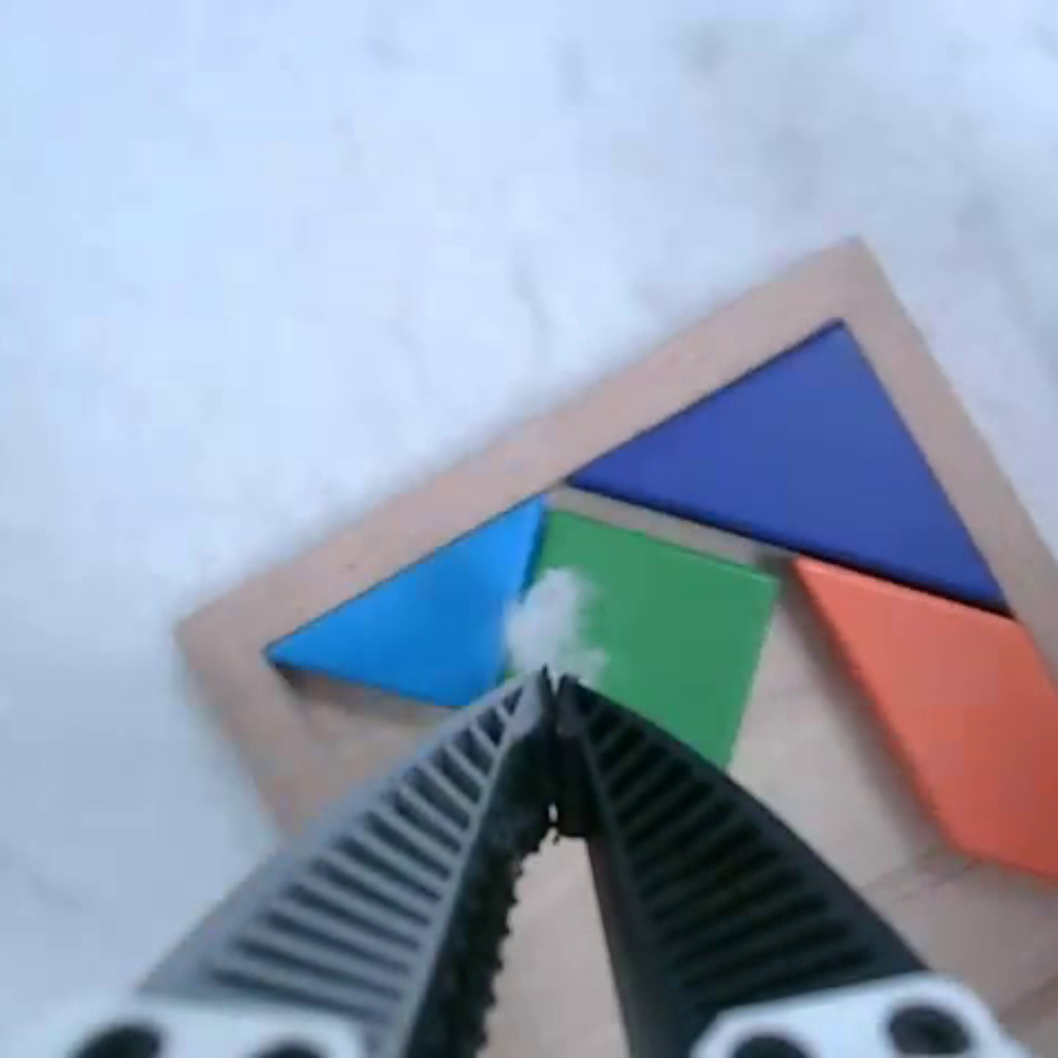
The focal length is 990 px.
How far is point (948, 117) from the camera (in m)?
0.156
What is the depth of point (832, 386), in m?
0.145
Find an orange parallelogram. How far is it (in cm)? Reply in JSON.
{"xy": [986, 728], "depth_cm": 14.2}
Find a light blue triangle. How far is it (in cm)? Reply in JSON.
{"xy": [424, 627], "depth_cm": 14.2}
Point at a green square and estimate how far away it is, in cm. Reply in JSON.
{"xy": [666, 627], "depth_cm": 14.2}
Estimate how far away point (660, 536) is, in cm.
14.9
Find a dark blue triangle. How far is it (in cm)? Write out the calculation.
Position in the image: (787, 463)
Edges: (787, 548), (849, 332)
Apparent size = sqrt((849 - 787)^2 + (548 - 332)^2) = 225 px
Physical size: about 3.3 cm
Distance from the camera = focal length * physical size / apparent size = 990 * 3.3 / 225 = 14.5 cm
